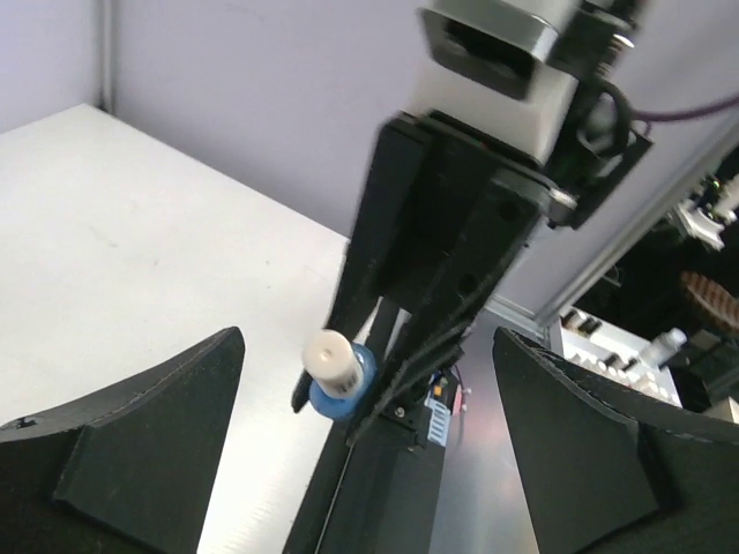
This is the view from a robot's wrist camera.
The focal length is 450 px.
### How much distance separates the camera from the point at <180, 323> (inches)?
24.9 inches

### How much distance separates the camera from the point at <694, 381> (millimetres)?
2364 millimetres

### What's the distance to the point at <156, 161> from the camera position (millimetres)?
847 millimetres

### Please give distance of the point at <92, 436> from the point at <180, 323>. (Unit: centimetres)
60.7 centimetres

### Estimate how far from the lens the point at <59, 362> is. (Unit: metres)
0.533 metres

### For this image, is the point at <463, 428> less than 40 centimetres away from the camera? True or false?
false

